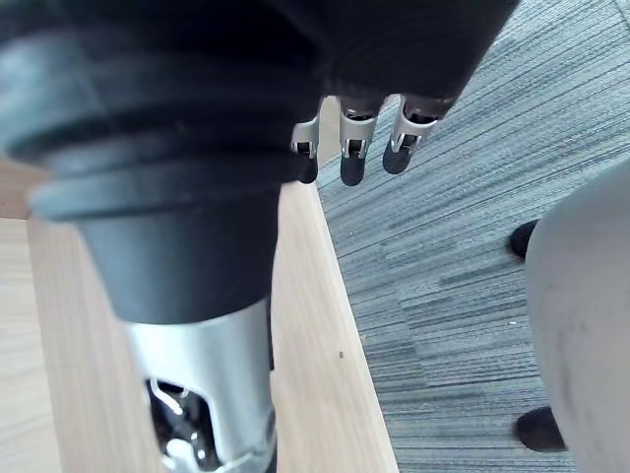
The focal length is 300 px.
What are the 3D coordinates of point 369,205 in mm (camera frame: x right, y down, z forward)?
(147, -98, 673)

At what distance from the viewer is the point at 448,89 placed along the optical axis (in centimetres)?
7.4

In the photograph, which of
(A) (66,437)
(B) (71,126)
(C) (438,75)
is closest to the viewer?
(B) (71,126)

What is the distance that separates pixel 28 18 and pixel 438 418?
72.4 centimetres

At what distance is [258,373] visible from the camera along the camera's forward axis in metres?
0.066

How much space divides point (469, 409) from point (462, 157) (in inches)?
18.76

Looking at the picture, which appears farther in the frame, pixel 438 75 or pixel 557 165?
pixel 557 165

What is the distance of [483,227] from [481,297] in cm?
12.9

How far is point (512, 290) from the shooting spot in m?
0.519

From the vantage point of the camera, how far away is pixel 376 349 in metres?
0.662

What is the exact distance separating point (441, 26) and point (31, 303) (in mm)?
696

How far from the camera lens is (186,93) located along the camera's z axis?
44mm

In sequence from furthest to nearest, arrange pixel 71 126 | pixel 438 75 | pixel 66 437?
pixel 66 437
pixel 438 75
pixel 71 126

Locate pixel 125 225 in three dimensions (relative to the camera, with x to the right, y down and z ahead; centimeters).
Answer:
(-3.0, -0.4, 5.0)

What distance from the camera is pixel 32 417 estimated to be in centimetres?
47.1

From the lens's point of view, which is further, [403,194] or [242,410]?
[403,194]

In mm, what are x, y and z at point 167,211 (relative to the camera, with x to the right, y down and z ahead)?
(-22, -6, 49)

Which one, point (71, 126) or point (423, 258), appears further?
point (423, 258)

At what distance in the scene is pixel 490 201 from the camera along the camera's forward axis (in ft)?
1.771

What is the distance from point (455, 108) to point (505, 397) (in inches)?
21.30

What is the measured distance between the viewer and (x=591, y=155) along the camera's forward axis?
1.515 ft

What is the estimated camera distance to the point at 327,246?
27.79 inches

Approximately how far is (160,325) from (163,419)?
0.021 m
